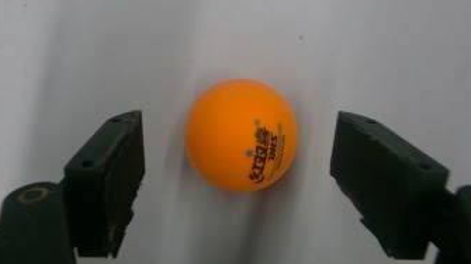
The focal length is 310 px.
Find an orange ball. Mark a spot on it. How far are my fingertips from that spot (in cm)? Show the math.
Where the fingertips would meet: at (238, 132), depth ≈ 11.4 cm
Orange ball: at (242, 122), depth ≈ 9.5 cm
Ahead = object depth − fingertip depth = 9.5 − 11.4 = -1.9 cm
Right of the fingertips ≈ 0.0 cm
Down from the fingertips ≈ -0.4 cm
Total distance = √(ahead² + right² + down²) = √((-1.9)² + 0.0² + (-0.4)²) = 1.9 cm
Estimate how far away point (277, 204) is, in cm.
13.2
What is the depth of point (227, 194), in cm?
13.3
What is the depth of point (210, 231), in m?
0.13
